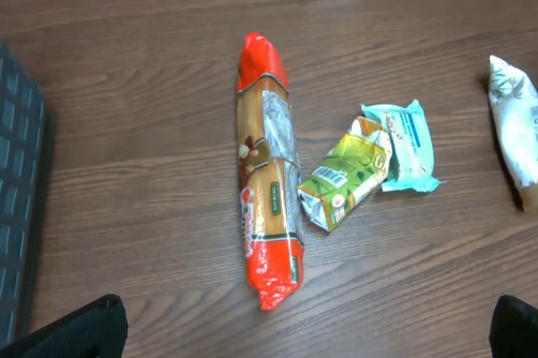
The arm's lateral step to align the jaws with the pale green packet is 12.3 centimeters to the right.
The z-distance from the camera to the pale green packet is 38.9 centimeters.
